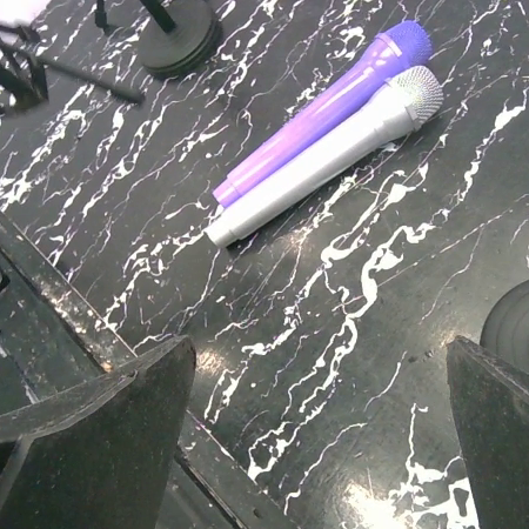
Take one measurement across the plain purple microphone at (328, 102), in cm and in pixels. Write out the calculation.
Physical size ≈ 21.2 cm
Opposite edges: (227, 176), (425, 32)
Size in the image = sqrt((425 - 227)^2 + (176 - 32)^2) = 245 px
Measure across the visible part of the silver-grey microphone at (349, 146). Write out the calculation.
Physical size ≈ 22.7 cm
Opposite edges: (226, 245), (435, 78)
Size in the image = sqrt((435 - 226)^2 + (245 - 78)^2) = 268 px
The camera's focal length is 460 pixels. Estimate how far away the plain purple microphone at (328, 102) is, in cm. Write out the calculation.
Depth = focal length * physical size / size in the image = 460 * 21.2 / 245 = 39.8 cm
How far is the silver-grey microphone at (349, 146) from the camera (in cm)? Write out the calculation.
Depth = focal length * physical size / size in the image = 460 * 22.7 / 268 = 39.0 cm
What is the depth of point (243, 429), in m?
0.37
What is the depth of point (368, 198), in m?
0.40
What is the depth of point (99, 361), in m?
0.45
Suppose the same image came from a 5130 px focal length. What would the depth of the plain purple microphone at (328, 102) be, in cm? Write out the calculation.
Depth = focal length * physical size / size in the image = 5130 * 21.2 / 245 = 443.9 cm
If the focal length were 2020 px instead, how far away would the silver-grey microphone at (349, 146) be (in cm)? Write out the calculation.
Depth = focal length * physical size / size in the image = 2020 * 22.7 / 268 = 171.1 cm
